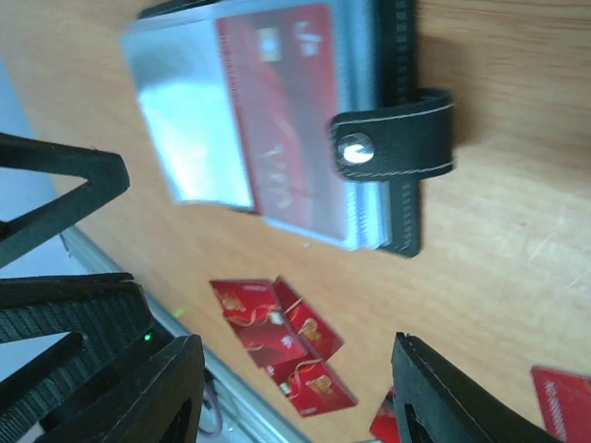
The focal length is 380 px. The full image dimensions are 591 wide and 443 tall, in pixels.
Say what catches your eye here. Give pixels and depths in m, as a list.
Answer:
- holder [399, 117]: 0.102 m

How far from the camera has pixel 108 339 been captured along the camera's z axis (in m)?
0.09

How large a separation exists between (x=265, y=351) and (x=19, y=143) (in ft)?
0.68

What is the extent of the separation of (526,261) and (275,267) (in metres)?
0.14

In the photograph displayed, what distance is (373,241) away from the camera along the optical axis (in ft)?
0.49

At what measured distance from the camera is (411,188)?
13.1 centimetres

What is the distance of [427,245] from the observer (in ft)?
0.46

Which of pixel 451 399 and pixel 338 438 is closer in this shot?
pixel 451 399

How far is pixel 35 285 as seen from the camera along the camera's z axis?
8.3cm

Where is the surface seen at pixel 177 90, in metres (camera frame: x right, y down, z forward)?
(-0.057, -0.064, 0.183)

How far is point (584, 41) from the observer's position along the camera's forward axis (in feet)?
0.28

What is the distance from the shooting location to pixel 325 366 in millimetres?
232

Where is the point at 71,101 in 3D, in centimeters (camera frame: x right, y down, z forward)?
(-19.6, -10.5, 32.9)

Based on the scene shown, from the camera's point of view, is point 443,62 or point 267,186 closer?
point 443,62

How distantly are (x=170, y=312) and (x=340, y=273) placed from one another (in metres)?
0.29

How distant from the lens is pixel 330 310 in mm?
204

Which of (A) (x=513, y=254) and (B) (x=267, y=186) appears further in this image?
(B) (x=267, y=186)

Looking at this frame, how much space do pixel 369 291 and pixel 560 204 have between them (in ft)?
0.29
